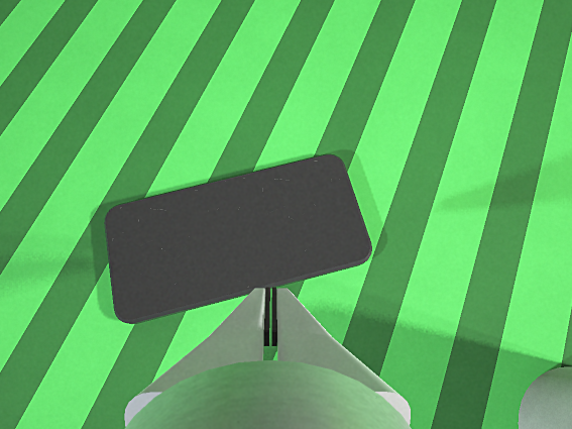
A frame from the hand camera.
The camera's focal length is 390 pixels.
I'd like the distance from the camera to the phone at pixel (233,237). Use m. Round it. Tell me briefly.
I'd say 0.23 meters.

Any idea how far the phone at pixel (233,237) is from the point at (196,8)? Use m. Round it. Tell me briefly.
Roughly 0.19 meters.

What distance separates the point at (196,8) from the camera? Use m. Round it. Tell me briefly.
Somewhere near 0.30 meters.

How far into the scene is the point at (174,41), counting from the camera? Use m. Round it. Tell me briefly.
0.29 meters.

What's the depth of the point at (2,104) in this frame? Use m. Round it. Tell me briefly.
0.28 meters from the camera.

